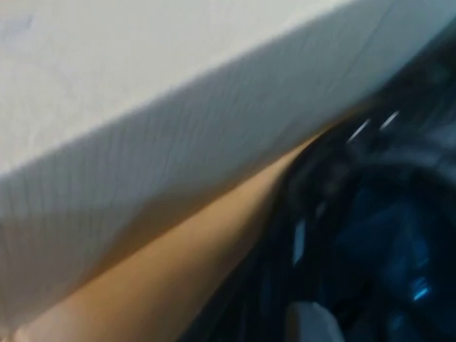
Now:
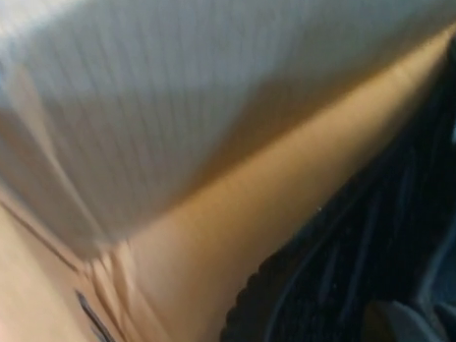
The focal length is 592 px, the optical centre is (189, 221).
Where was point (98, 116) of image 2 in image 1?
[27, 232]
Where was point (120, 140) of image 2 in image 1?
[38, 247]
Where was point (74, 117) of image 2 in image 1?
[10, 234]
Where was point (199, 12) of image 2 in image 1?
[109, 162]
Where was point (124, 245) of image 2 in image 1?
[21, 329]
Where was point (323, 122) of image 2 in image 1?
[191, 226]
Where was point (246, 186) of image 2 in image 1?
[129, 277]
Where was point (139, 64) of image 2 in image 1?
[63, 196]
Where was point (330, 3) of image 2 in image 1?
[198, 151]
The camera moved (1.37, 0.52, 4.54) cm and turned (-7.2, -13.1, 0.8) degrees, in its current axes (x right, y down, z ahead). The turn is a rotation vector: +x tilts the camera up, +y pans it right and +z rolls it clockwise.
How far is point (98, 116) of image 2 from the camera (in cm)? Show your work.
Same point in image 1: (27, 232)
Lens distortion: small
With the camera's turn undone = (27, 232) rotated by (7.2, 13.1, -0.8) degrees = (166, 159)
Shift in x = 166 - 98 = 68 px
Pixels from centre = 166 - 189 = -23 px
Depth = (focal length * move right - pixels from centre * move ahead) / shift = (592 * 1.37 - (-23) * 4.54) / 68 = (811.04 - (-104.42)) / 68 = 915.46 / 68 = 13.5 cm
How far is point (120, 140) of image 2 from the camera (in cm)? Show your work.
Same point in image 1: (38, 247)
Lens distortion: small
With the camera's turn undone = (38, 247) rotated by (7.2, 13.1, -0.8) degrees = (176, 174)
Shift in x = 176 - 120 = 56 px
Pixels from centre = 176 - 189 = -13 px
Depth = (focal length * move right - pixels from centre * move ahead) / shift = (592 * 1.37 - (-13) * 4.54) / 56 = (811.04 - (-59.02)) / 56 = 870.06 / 56 = 15.5 cm
